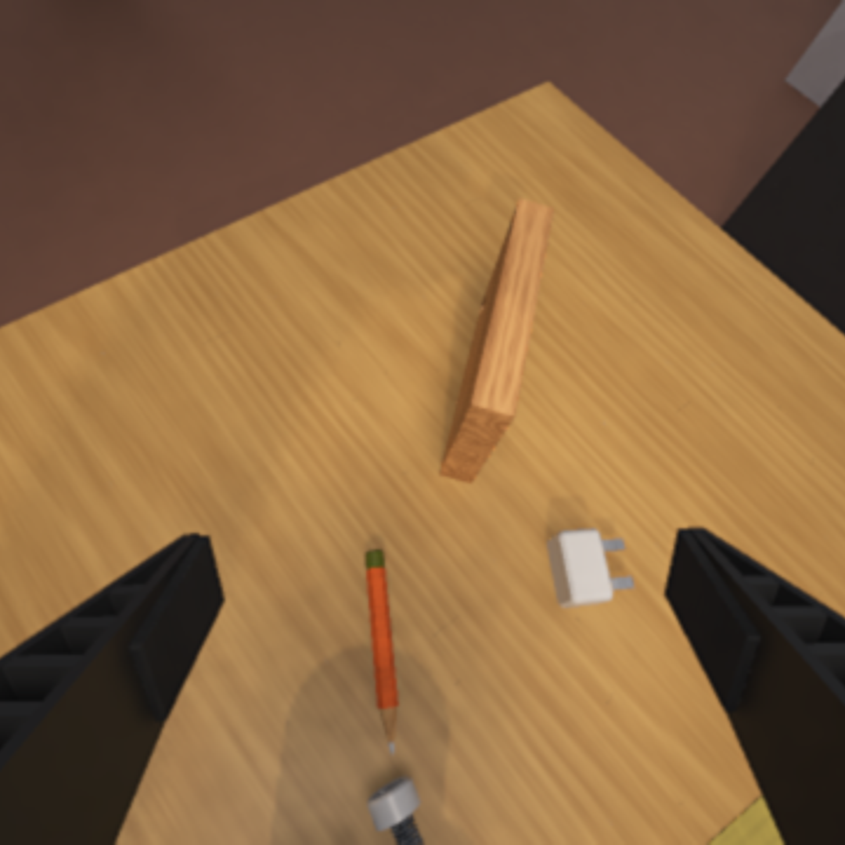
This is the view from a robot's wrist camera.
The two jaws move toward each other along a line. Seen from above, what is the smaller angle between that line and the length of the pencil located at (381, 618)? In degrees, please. 83
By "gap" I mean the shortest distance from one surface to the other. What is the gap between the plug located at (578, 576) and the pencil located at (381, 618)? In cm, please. 9.6
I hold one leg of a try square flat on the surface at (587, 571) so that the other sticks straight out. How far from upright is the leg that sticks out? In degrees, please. 0
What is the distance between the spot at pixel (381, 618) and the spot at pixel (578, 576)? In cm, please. 10.9
